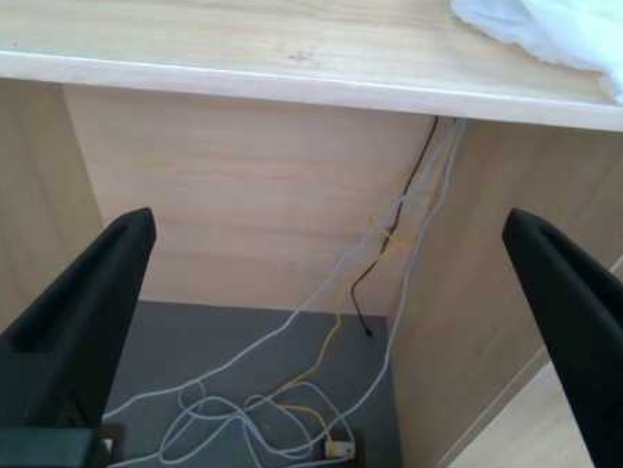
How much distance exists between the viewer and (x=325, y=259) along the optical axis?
3.873 feet

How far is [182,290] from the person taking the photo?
49.88 inches

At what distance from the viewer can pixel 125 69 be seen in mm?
311

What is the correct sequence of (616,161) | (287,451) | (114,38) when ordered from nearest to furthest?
(114,38), (616,161), (287,451)

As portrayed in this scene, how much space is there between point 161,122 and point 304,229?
39.4 centimetres

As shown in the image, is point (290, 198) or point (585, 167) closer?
point (585, 167)

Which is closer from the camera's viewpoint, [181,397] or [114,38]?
[114,38]

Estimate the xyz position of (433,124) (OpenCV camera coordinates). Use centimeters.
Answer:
(23.3, -20.9, 90.8)

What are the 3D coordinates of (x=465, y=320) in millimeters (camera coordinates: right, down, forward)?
(268, 151, 822)

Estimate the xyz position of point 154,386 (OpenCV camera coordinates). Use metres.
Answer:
(-0.388, 0.379, 1.154)

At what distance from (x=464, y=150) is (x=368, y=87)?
610 millimetres

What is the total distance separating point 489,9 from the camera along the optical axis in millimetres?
385

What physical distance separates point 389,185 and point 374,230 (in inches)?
5.26

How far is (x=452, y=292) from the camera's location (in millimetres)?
887

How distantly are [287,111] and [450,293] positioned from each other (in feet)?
1.513

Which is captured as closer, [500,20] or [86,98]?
[500,20]

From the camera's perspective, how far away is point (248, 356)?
1222 mm

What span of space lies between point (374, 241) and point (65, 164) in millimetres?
686

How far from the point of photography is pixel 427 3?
450mm

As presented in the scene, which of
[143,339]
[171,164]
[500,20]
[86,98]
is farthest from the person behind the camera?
[143,339]

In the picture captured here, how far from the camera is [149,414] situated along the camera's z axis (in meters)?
1.109

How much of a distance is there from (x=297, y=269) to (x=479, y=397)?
1.873ft

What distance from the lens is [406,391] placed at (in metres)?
1.115
